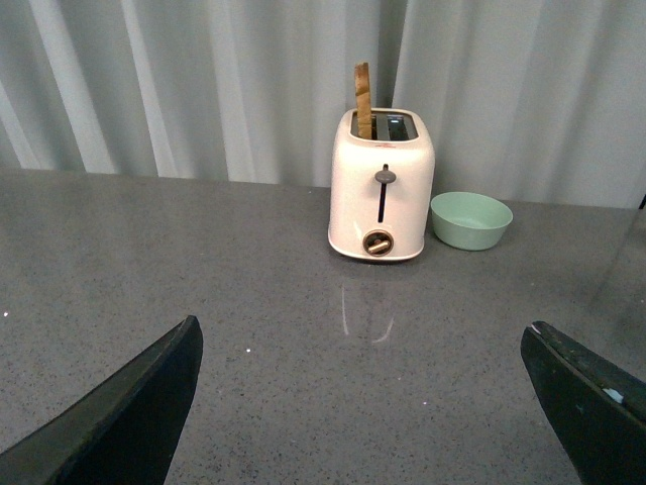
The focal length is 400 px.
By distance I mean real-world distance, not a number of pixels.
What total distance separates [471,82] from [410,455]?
56.9 centimetres

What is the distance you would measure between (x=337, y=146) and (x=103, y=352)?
35.4cm

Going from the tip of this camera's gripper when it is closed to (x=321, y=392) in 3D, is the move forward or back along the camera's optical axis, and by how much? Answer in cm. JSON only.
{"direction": "forward", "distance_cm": 27.8}

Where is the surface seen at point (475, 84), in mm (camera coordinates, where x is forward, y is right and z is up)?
(647, 248, 265)

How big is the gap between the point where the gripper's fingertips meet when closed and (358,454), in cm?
27.1

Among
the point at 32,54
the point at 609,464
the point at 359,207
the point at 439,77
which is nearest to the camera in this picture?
the point at 609,464

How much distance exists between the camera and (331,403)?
36.9 centimetres

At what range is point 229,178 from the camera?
2.656 ft

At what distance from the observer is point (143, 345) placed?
1.404 ft

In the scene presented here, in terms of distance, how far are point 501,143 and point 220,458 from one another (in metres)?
0.633

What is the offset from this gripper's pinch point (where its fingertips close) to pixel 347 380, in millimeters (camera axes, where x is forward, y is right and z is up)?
(290, 15, -107)

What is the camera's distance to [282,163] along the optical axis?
78.9 cm

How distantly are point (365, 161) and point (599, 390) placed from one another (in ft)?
1.393

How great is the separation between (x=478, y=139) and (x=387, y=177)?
0.321m

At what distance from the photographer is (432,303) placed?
19.38 inches

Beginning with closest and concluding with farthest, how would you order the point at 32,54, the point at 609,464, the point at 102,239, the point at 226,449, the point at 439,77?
the point at 609,464
the point at 226,449
the point at 102,239
the point at 439,77
the point at 32,54

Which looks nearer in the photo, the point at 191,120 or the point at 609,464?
the point at 609,464

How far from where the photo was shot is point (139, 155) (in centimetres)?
81.9

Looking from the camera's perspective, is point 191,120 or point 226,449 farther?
point 191,120

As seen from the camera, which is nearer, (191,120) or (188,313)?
(188,313)

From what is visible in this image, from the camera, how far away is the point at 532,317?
474mm

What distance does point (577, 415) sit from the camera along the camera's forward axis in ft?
0.266

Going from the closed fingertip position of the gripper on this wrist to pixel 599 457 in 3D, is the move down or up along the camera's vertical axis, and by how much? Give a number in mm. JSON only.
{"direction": "down", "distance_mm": 19}

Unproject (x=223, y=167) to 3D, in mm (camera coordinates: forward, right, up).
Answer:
(811, -200, 163)

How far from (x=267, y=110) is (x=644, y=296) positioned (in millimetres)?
631

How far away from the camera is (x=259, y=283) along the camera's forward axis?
0.522m

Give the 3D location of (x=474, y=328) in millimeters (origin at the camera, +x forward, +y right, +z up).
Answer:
(455, 173, -91)
